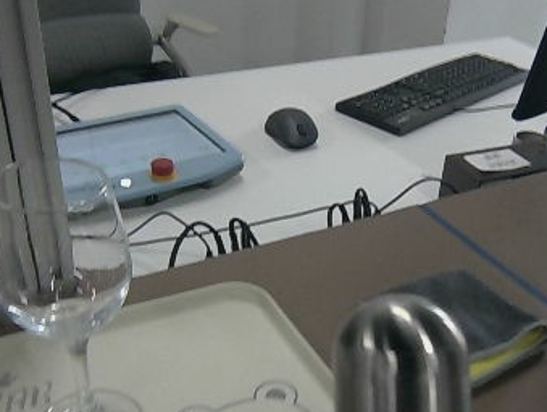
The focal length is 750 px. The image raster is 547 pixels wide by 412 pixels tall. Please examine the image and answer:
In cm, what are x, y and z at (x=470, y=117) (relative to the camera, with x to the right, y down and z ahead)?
(37.7, -17.1, 142.5)

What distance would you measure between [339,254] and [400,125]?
24.29 inches

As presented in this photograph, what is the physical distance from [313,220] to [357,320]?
3.094 ft

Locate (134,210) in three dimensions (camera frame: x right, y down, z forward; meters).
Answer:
(-0.186, 0.008, 1.043)

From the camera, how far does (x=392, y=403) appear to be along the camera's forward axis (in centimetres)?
9.5

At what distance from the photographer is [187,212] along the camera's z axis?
104.8cm

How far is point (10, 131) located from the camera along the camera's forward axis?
532mm

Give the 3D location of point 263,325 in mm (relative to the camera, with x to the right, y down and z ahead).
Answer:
(-9, 105, 657)

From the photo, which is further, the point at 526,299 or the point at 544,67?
the point at 544,67

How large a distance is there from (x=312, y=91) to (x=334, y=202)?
1.614 feet

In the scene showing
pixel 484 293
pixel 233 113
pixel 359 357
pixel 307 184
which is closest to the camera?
pixel 359 357

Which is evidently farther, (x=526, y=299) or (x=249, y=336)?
(x=526, y=299)

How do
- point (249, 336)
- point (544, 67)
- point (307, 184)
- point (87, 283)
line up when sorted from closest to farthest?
1. point (87, 283)
2. point (249, 336)
3. point (544, 67)
4. point (307, 184)

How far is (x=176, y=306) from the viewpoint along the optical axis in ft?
2.222

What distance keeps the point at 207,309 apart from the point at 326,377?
0.138m

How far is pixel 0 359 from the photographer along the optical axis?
610 mm

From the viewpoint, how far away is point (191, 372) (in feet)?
1.980

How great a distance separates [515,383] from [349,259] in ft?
0.745

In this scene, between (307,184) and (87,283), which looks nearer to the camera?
(87,283)

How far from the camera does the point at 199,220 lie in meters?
1.031

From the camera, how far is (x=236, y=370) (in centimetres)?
60.6

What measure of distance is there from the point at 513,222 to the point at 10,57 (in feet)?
1.870

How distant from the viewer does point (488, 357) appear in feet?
1.994
